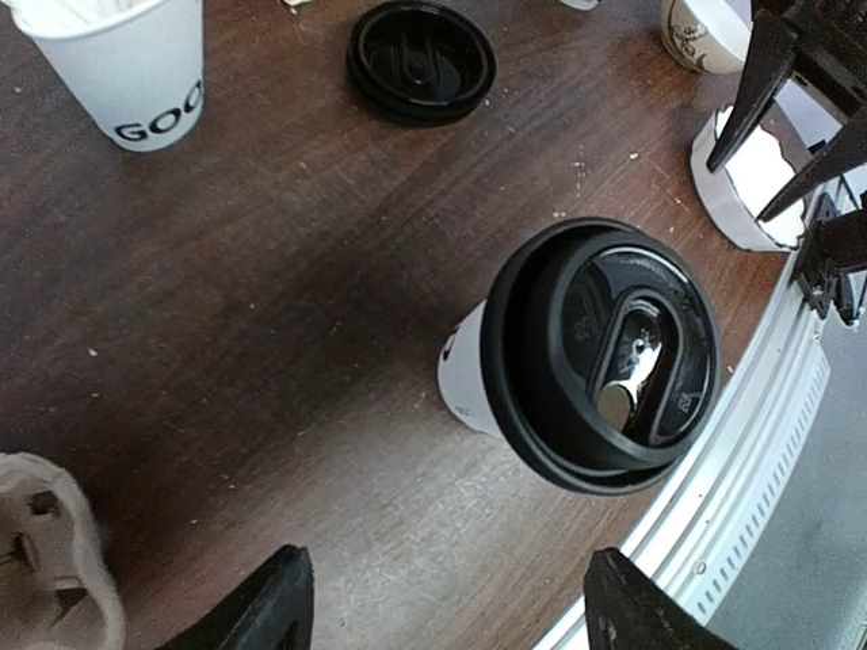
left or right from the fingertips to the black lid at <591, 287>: Right
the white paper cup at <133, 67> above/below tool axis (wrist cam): 134 mm up
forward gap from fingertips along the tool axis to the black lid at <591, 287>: 54 mm
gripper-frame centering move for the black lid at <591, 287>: 39 mm to the right, 49 mm up
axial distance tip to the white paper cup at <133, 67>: 107 mm
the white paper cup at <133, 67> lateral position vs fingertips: 133 mm to the left
